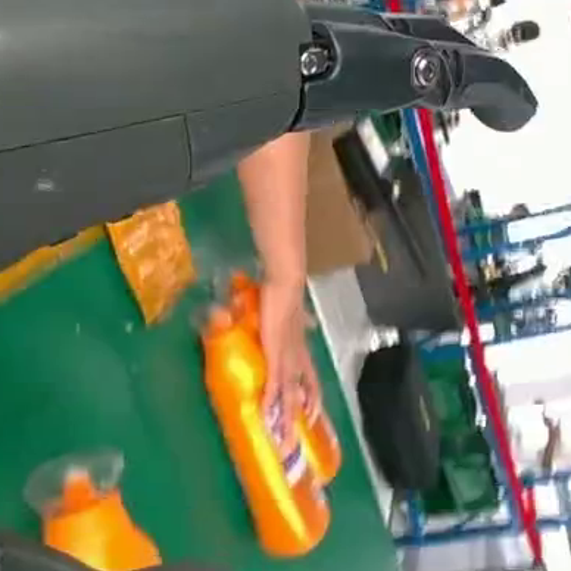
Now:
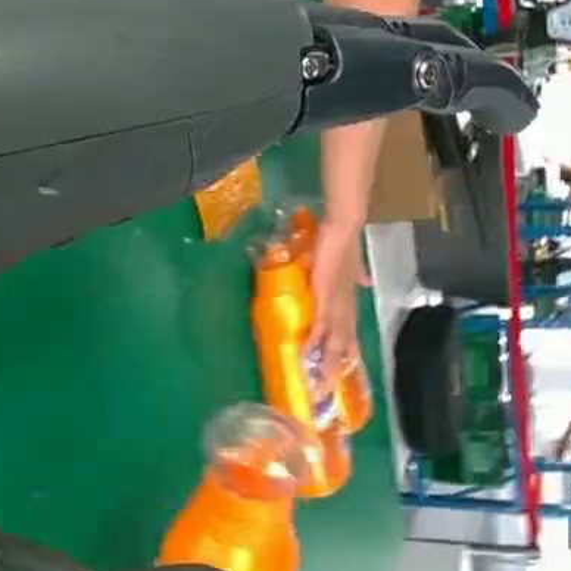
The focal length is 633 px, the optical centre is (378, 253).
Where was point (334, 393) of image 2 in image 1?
[301, 445]
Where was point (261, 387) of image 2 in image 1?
[227, 455]
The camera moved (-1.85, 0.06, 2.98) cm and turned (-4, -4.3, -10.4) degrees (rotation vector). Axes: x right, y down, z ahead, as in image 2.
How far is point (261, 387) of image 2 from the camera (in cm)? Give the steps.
Match in image 1: (227, 455)
Lens distortion: small
Without the rotation = (227, 455) rotated by (4, 4.3, 10.4) degrees = (250, 380)
Shift in x = 250 - 261 = -11 px
Pixels from centre = 250 - 378 = -128 px
Depth = (focal length * move right - pixels from centre * move ahead) / shift = (633 * (-1.85) - (-128) * 2.98) / (-11) = (-1171.05 - (-381.44)) / (-11) = -789.61 / (-11) = 71.8 cm
